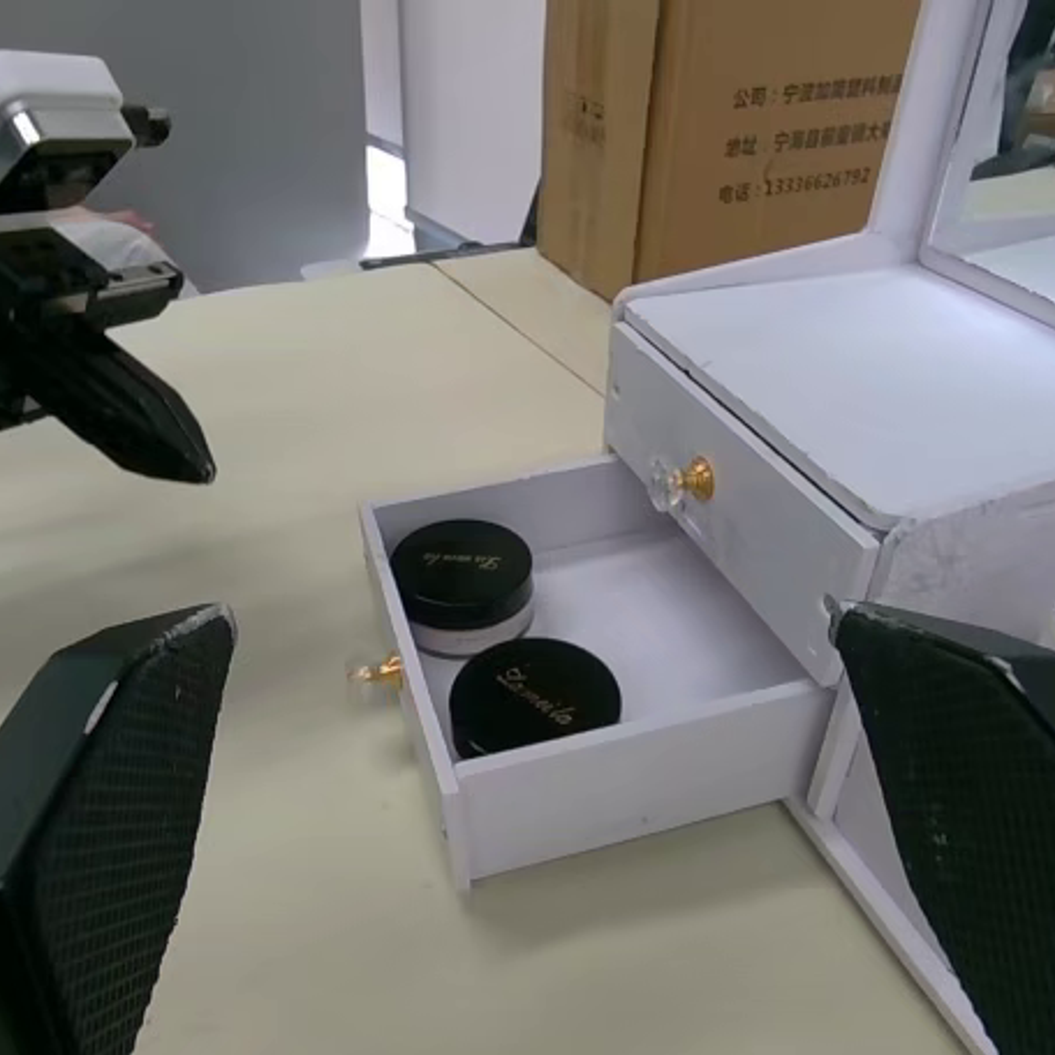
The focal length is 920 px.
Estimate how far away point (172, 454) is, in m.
0.289
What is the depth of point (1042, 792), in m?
0.069
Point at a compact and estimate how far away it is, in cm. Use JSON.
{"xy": [530, 692], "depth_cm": 27.7}
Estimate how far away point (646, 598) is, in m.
0.349
